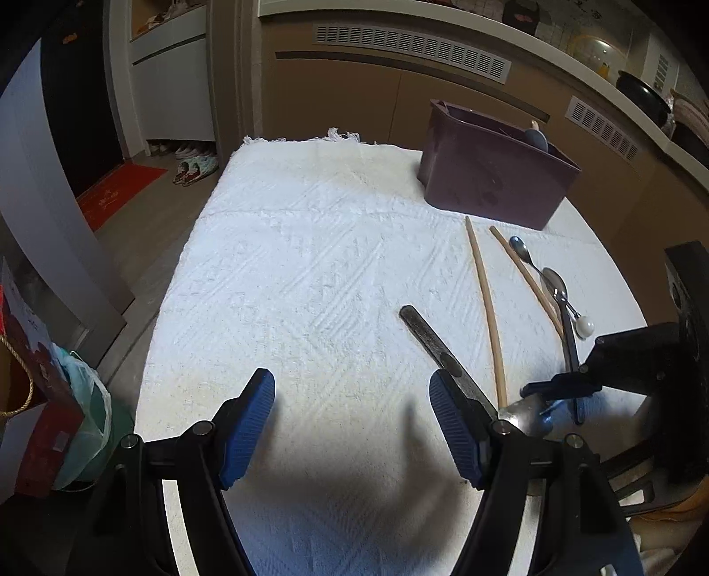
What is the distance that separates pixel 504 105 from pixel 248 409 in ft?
2.84

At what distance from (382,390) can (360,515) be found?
0.08 metres

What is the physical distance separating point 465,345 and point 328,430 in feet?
0.36

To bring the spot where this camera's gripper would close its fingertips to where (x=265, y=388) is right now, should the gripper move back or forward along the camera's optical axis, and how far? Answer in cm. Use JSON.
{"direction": "back", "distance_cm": 2.3}

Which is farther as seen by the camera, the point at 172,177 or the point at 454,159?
the point at 172,177

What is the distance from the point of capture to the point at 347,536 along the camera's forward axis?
0.347 feet

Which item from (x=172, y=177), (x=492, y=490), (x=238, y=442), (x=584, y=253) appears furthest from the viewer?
(x=172, y=177)

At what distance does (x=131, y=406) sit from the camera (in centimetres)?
54.1

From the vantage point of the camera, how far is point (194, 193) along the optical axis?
110.4cm

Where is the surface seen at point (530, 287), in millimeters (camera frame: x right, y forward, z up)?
(173, 228, 14)

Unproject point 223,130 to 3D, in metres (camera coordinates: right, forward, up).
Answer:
(-0.491, 0.800, 0.646)

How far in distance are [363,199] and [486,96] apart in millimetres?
644

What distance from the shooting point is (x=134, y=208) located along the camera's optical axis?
102.7cm

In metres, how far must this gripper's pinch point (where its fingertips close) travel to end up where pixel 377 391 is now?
0.04

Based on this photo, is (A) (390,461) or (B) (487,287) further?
(B) (487,287)

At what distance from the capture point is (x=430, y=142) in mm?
262

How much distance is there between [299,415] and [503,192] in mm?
291

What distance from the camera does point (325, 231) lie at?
235 mm

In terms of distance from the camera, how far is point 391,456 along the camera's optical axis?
136 millimetres

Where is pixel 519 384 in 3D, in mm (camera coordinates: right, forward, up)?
(123, 168, -61)

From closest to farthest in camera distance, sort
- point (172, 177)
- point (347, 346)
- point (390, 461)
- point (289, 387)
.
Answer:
point (390, 461), point (289, 387), point (347, 346), point (172, 177)

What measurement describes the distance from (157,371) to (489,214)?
1.157 ft

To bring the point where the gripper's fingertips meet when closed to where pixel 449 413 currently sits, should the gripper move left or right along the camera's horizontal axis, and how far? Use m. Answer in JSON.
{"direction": "right", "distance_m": 0.037}

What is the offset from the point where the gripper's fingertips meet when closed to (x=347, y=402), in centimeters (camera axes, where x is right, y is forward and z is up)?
(-0.3, 2.2, -2.4)

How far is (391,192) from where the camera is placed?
0.28 meters

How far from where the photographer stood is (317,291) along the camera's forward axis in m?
0.20

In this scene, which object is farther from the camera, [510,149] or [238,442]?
[510,149]
